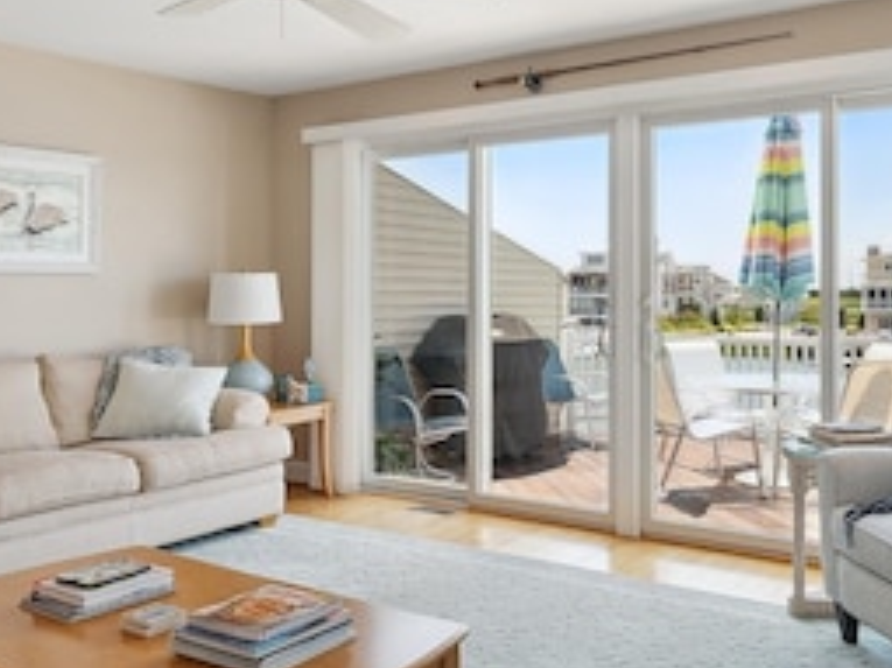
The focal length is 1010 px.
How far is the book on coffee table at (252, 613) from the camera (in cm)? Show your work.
Endpoints: (180, 636), (328, 594)
Real size ≈ 31.6 cm
Size in the image = √((328 − 180)² + (636 − 594)²) = 154 px
Depth = focal length × real size / size in the image = 1010 × 31.6 / 154 = 207.2 cm
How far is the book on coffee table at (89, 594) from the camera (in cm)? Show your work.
Endpoints: (22, 606), (174, 576)
Real size ≈ 36.2 cm
Size in the image = √((174 − 22)² + (606 − 576)²) = 155 px
Depth = focal length × real size / size in the image = 1010 × 36.2 / 155 = 235.9 cm
